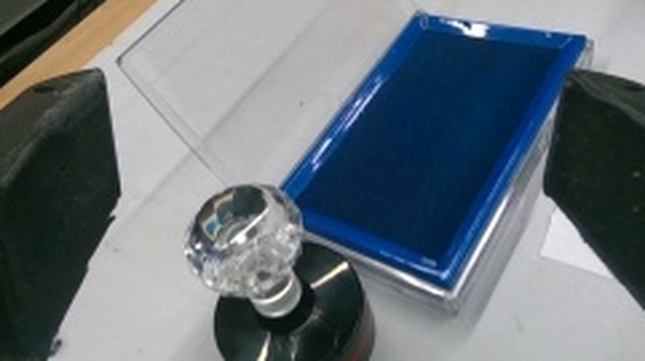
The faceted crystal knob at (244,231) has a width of 3.1 centimeters.
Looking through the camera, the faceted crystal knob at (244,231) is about 15.8 centimeters away.
